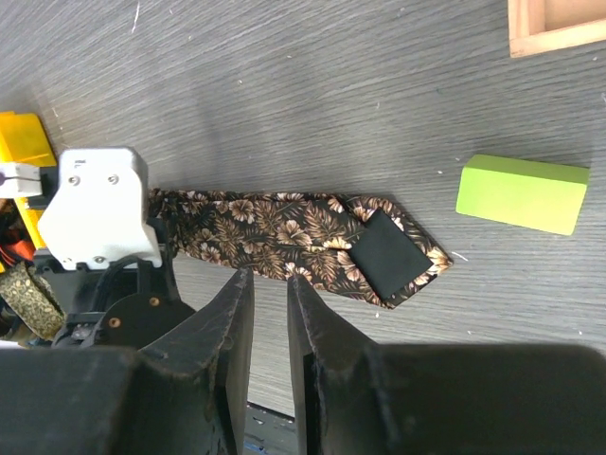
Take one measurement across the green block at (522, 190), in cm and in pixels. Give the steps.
Real size ≈ 3.2 cm
Edge pixels: (517, 226), (527, 160)
Apparent size = √((527 - 517)² + (226 - 160)²) = 67 px
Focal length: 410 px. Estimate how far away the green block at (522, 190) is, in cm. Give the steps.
Depth = focal length × real size / apparent size = 410 × 3.2 / 67 = 19.6 cm
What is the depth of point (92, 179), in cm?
20.7
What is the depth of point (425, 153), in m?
0.225
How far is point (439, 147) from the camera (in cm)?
22.0
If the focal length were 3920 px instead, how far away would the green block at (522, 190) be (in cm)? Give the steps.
Depth = focal length × real size / apparent size = 3920 × 3.2 / 67 = 187.2 cm
